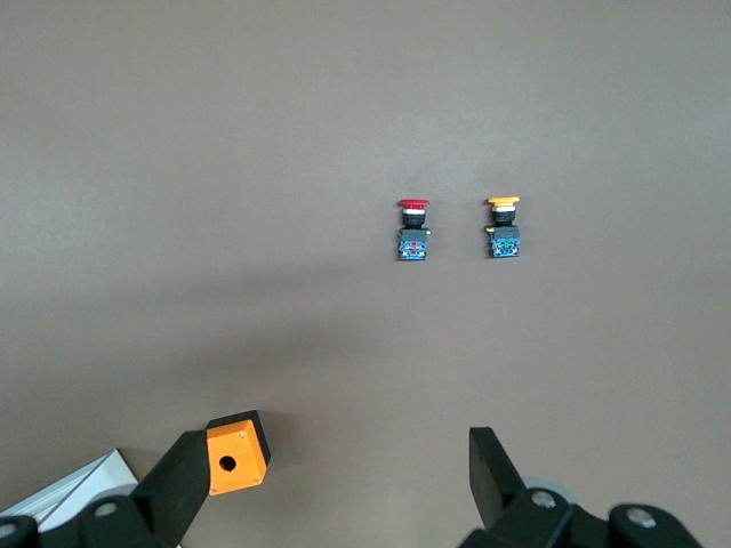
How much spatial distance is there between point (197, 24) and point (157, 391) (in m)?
0.491

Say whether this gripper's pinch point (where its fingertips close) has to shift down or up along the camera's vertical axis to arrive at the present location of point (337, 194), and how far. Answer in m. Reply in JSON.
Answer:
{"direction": "up", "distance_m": 0.167}

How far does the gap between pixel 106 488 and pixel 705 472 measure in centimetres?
84.1

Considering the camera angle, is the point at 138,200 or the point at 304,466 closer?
the point at 138,200

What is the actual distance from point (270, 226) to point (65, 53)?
0.334 m

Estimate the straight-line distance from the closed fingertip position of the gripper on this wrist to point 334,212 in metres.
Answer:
0.447

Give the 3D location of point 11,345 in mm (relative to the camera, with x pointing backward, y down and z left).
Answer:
(-609, 97, 496)

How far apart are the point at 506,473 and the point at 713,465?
73.8 centimetres

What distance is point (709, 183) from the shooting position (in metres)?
0.581

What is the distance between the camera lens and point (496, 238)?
56.5 cm

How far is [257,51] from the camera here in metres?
0.554

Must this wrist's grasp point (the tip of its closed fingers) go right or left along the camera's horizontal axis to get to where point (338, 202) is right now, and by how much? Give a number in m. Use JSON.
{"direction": "left", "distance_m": 0.028}

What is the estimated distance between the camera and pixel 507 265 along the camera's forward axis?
0.597 metres

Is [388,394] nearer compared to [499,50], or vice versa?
[499,50]

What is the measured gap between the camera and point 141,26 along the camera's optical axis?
55.0 centimetres

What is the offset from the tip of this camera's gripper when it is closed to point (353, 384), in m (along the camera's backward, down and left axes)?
(-0.457, 0.092, 0.010)

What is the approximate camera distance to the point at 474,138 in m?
0.572

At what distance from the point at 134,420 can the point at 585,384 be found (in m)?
0.644

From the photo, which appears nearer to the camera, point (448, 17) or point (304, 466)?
point (448, 17)

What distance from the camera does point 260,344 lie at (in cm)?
61.1

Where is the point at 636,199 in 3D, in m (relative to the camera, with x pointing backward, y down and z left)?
(-0.584, -0.102, -0.358)

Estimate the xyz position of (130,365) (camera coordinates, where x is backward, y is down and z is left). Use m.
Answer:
(-0.614, 0.126, 0.332)

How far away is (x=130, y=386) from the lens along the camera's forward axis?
61.9 cm

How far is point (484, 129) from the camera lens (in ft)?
1.872

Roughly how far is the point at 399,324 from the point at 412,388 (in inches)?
3.74
